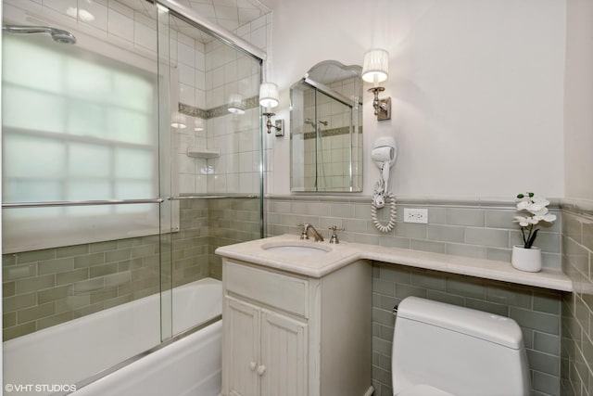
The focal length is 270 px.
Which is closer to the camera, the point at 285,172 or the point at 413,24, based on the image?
the point at 413,24

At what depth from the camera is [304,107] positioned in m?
1.90

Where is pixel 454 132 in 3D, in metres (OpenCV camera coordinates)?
(0.79, -0.33, 1.35)

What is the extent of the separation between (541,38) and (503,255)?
0.95 metres

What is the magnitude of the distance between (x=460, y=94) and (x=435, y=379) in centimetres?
128

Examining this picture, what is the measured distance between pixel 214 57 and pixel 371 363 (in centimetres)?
237

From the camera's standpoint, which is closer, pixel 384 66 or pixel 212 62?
pixel 384 66

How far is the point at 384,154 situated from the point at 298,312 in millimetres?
920

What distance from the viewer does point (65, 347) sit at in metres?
1.52

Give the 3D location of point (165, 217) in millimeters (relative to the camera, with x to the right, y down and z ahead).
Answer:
(-859, 128, 1766)

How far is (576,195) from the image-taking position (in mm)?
938

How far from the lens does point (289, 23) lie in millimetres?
2004

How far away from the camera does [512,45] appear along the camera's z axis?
1204mm

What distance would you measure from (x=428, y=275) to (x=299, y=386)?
2.71ft

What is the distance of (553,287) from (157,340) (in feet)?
6.11

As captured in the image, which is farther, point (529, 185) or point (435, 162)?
point (435, 162)

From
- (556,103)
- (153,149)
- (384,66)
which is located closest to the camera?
(556,103)

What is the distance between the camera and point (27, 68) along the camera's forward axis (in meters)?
1.34

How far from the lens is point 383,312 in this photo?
1541 mm

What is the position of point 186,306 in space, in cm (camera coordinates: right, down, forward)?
(-76, 75, 186)

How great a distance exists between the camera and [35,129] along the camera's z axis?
137cm

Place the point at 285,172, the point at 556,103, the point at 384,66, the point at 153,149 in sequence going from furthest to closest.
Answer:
the point at 285,172, the point at 153,149, the point at 384,66, the point at 556,103

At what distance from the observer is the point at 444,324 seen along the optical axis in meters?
1.06
